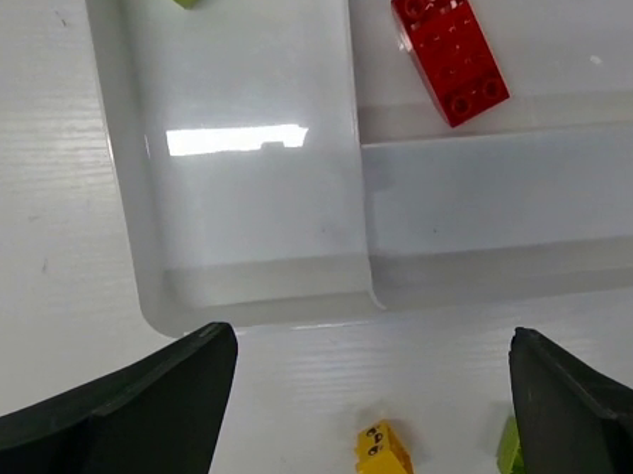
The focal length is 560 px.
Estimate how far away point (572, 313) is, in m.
0.32
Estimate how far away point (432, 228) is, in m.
0.30
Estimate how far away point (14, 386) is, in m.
0.30
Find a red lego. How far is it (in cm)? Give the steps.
Location: (446, 43)
Edge pixels: (415, 64), (482, 33)
Span in the image = √((482 - 415)² + (64 - 33)²) = 74 px
True span ≈ 3.4 cm
Distance = focal length · true span / span in the image = 560 · 3.4 / 74 = 25.7 cm
